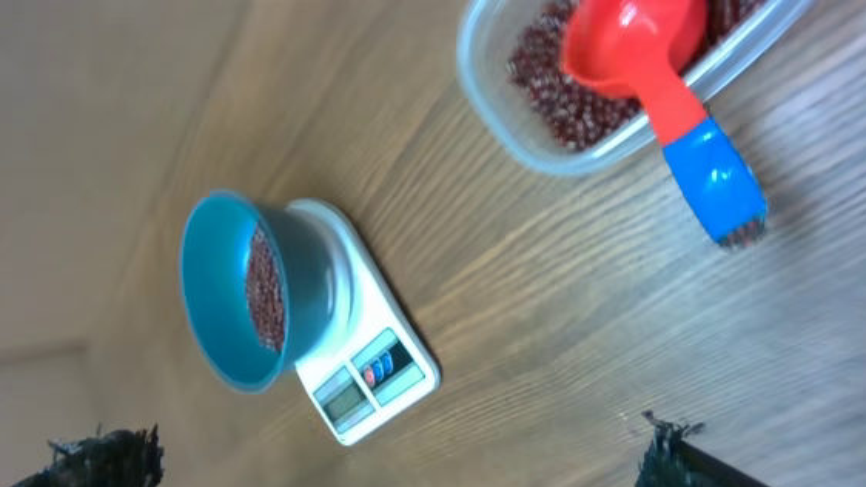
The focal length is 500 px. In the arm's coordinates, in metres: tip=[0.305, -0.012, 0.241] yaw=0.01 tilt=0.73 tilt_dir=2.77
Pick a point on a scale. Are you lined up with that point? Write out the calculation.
Scale: pixel (367, 370)
Spot straight below the gripper: (686, 277)
Gap right in the picture: about -0.237 m
Gap up in the picture: about -0.111 m
Picture right, in the arm's axes = (cos(yaw), sin(yaw)) = (cos(0.01), sin(0.01)) = (1.000, 0.010)
Picture up, in the arm's axes = (-sin(yaw), cos(yaw)) = (-0.010, 1.000)
Move = gap right * picture right + gap up * picture up = -0.237 * (1.000, 0.010) + (-0.111) * (-0.010, 1.000) = (-0.236, -0.113) m
Goal = tip + move = (0.305, -0.012) + (-0.236, -0.113) = (0.069, -0.125) m
Distance to move = sqrt((-0.236)^2 + (-0.113)^2) = 0.262 m
Lined up (within 0.02 m)? 0.262 >= 0.02, so no
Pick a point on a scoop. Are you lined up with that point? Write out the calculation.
Scoop: pixel (631, 37)
Spot straight below the gripper: (686, 277)
Gap right in the picture: about -0.024 m
Gap up in the picture: about 0.121 m
Picture right, in the arm's axes = (cos(yaw), sin(yaw)) = (cos(0.01), sin(0.01)) = (1.000, 0.010)
Picture up, in the arm's axes = (-sin(yaw), cos(yaw)) = (-0.010, 1.000)
Move = gap right * picture right + gap up * picture up = -0.024 * (1.000, 0.010) + 0.121 * (-0.010, 1.000) = (-0.025, 0.121) m
Goal = tip + move = (0.305, -0.012) + (-0.025, 0.121) = (0.280, 0.109) m
Distance to move = sqrt((-0.025)^2 + 0.121^2) = 0.124 m
Lined up (within 0.02 m)? 0.124 >= 0.02, so no
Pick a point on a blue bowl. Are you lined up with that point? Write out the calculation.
Blue bowl: pixel (227, 218)
Spot straight below the gripper: (686, 277)
Gap right in the picture: about -0.360 m
Gap up in the picture: about 0.021 m
Picture right, in the arm's axes = (cos(yaw), sin(yaw)) = (cos(0.01), sin(0.01)) = (1.000, 0.010)
Picture up, in the arm's axes = (-sin(yaw), cos(yaw)) = (-0.010, 1.000)
Move = gap right * picture right + gap up * picture up = -0.360 * (1.000, 0.010) + 0.021 * (-0.010, 1.000) = (-0.360, 0.017) m
Goal = tip + move = (0.305, -0.012) + (-0.360, 0.017) = (-0.055, 0.005) m
Distance to move = sqrt((-0.360)^2 + 0.017^2) = 0.360 m
Lined up (within 0.02 m)? 0.360 >= 0.02, so no
